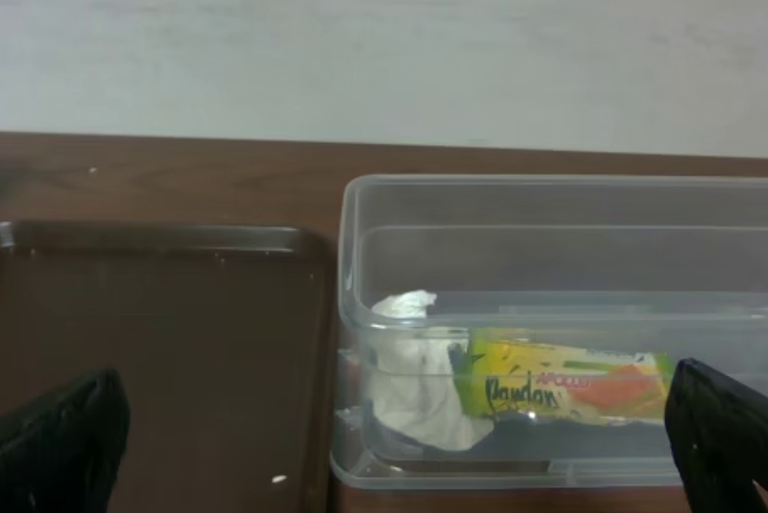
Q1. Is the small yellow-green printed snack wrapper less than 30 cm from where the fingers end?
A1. Yep.

